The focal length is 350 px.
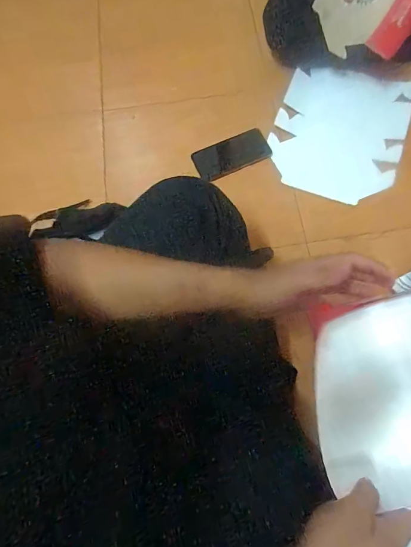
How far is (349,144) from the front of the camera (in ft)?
2.409

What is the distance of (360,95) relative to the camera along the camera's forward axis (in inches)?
29.61

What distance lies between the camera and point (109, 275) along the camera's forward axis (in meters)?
0.373

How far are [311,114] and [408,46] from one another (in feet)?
1.039

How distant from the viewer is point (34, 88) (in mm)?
886

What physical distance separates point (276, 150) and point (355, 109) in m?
0.209

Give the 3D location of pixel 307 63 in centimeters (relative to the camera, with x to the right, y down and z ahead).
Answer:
(24.9, -51.8, 79.0)

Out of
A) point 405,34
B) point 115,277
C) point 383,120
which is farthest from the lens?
point 383,120

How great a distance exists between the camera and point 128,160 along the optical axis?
77.1 cm

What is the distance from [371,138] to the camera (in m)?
0.729

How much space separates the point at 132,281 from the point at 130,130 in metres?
0.543

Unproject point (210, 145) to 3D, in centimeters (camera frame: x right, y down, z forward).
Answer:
(1.4, -29.6, 77.2)

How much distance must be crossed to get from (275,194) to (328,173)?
0.131 meters

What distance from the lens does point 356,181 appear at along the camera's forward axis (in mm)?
718

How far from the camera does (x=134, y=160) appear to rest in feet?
2.528

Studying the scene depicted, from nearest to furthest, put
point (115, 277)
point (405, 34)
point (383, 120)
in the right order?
1. point (115, 277)
2. point (405, 34)
3. point (383, 120)

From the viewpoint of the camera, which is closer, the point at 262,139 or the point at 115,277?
the point at 115,277

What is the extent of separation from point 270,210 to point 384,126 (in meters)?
0.337

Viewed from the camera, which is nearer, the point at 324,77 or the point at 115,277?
the point at 115,277

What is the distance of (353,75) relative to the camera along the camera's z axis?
0.768 meters

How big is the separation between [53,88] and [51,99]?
0.029m

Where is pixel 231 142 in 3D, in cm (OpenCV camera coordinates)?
(6.2, -30.3, 76.7)
